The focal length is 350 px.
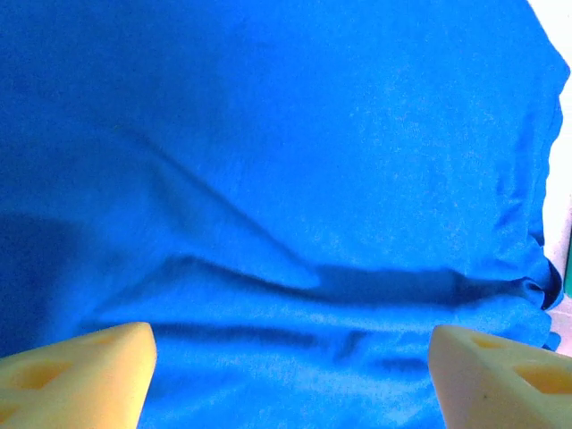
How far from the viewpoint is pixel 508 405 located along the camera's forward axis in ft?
0.201

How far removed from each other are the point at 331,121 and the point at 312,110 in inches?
0.53

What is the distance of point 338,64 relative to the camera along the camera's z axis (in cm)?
17.6

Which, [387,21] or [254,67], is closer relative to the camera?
[254,67]

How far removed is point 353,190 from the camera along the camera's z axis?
0.190 meters

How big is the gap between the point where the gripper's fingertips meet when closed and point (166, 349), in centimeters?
6.0

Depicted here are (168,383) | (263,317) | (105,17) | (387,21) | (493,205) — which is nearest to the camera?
(105,17)

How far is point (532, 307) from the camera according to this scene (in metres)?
0.309

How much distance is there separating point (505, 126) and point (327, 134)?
23.4 centimetres

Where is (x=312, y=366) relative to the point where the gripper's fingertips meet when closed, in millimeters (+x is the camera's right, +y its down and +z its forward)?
(12, 44, 84)

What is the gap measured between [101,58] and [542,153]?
1.476ft

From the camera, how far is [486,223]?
0.306 metres

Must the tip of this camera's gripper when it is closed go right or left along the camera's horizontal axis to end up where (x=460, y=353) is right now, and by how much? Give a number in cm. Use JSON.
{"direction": "right", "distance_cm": 3.8}

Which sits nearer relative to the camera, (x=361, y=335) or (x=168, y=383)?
(x=168, y=383)

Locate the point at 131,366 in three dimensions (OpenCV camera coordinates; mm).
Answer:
(-37, 36, 82)

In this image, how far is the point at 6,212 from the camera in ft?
0.322

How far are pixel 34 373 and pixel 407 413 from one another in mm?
237

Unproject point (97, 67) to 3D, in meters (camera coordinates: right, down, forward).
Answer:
(-0.060, -0.046, 0.109)

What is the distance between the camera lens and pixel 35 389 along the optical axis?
0.061 m

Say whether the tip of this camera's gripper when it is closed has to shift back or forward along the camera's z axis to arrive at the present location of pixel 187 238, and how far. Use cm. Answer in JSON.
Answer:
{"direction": "forward", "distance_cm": 3.8}

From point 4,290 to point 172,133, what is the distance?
0.070 m

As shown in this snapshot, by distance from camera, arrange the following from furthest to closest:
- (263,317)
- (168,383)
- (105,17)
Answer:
(263,317), (168,383), (105,17)

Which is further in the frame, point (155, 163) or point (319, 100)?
point (319, 100)

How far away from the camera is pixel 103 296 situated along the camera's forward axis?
0.374 feet

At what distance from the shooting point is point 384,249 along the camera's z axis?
0.211 metres

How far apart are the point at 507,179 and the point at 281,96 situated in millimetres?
273

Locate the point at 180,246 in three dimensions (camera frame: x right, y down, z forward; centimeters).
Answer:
(-3.9, 1.2, 12.9)
